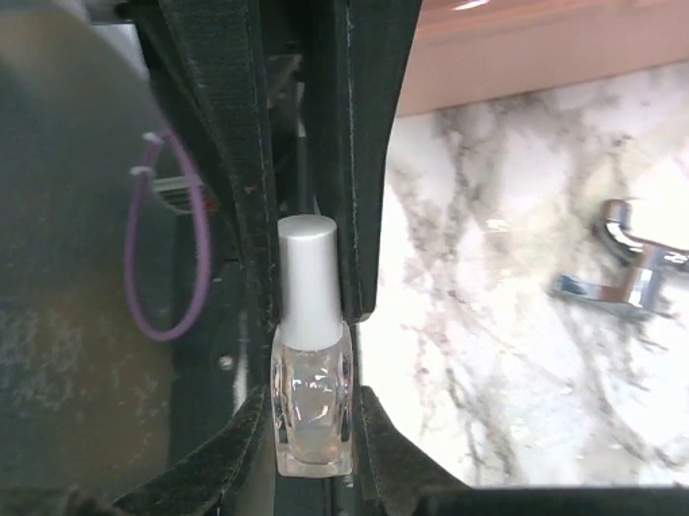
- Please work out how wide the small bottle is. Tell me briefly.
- Probably around 20 mm.
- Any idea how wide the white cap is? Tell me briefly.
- Somewhere near 13 mm.
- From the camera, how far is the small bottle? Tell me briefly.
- It's 130 mm away.
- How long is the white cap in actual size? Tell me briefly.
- I make the white cap about 32 mm.
